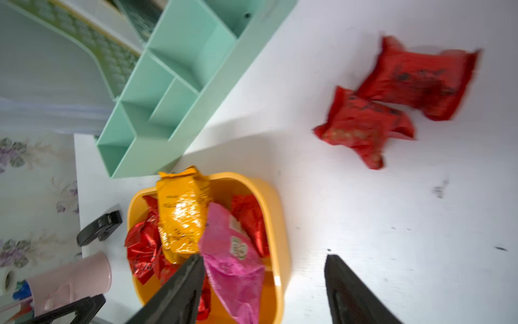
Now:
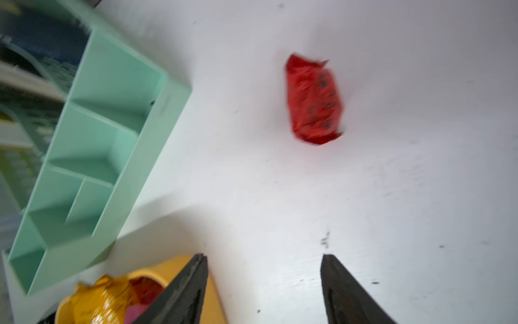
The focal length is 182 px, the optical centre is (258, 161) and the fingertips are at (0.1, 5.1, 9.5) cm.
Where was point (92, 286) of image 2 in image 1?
[179, 175]
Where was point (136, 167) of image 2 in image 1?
[222, 79]
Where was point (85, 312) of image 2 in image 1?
[171, 196]
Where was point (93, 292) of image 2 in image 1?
[179, 179]
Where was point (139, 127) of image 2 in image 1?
[238, 31]
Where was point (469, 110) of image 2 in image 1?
out of view
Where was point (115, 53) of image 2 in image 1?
out of view
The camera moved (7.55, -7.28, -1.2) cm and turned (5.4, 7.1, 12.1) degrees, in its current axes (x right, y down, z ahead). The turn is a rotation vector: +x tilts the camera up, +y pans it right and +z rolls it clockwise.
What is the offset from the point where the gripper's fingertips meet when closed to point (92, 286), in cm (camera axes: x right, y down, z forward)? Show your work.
Match in image 1: (179, 175)
Lens distortion: small, but non-square pixels can throw off triangulation
Depth ≈ 19.0 cm
Right of the camera ≈ -17.4 cm
Down from the camera ≈ 12.3 cm
Offset = (right, down, depth) - fingertips = (-17.4, 12.3, 19.0) - (0.1, 5.1, 9.5) = (-17.5, 7.2, 9.5) cm
Between the fingers? no
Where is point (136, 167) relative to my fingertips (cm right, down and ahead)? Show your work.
Match in image 1: (222, 79)
Lens distortion: small, but non-square pixels can throw off triangulation
Depth ≈ 25.6 cm
Right of the camera = (x - centre x) · depth / focal length = (136 - 258) · 25.6 / 182 = -17.2 cm
Down from the camera = (y - centre y) · depth / focal length = (167 - 161) · 25.6 / 182 = 0.8 cm
Offset = (right, down, depth) - fingertips = (-17.2, 0.8, 25.6) - (0.1, 5.1, 9.5) = (-17.3, -4.3, 16.1) cm
Between the fingers? no
